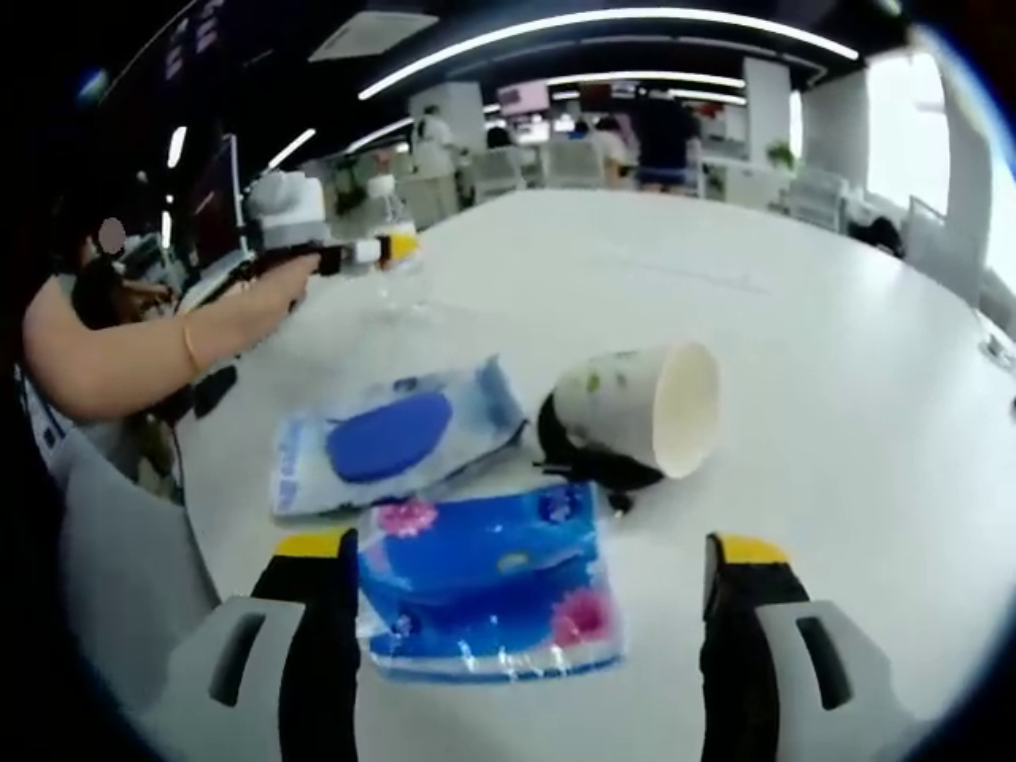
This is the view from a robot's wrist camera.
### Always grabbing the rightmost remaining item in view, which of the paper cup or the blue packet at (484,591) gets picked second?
The blue packet.

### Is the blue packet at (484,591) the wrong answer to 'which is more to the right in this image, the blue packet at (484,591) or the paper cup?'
Yes.

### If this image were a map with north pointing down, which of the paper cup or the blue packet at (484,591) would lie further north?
The blue packet.

